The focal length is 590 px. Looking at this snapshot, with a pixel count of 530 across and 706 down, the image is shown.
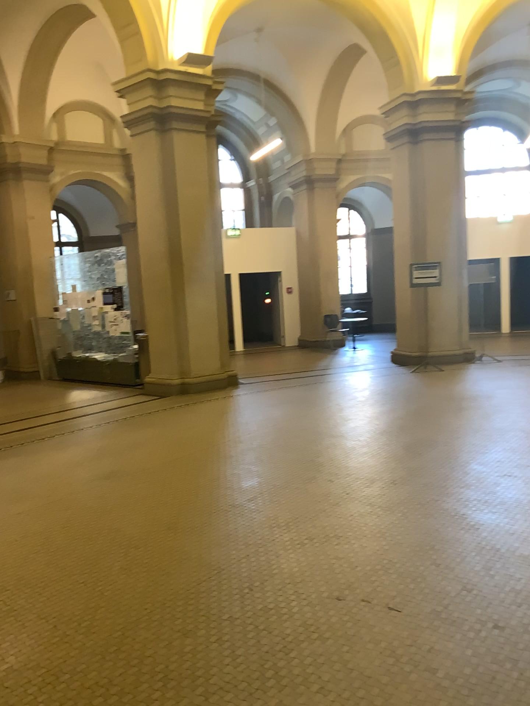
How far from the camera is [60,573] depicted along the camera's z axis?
3.27m

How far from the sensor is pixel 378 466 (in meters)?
4.79

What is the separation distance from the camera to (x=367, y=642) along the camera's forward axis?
2506mm

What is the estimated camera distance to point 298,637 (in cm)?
257

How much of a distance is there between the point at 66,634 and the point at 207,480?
208cm

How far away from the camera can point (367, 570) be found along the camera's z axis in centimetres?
312

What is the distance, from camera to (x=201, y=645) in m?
2.56

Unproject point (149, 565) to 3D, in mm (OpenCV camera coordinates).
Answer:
(-647, 1242, 3303)

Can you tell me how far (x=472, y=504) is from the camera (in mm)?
3902

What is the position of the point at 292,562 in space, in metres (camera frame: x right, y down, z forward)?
(0.16, 1.21, 3.26)

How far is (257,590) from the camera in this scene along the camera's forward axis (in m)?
2.98

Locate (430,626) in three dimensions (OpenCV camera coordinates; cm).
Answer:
(74, 124, 259)

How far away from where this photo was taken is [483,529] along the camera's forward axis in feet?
11.6

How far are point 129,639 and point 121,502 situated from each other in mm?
1748
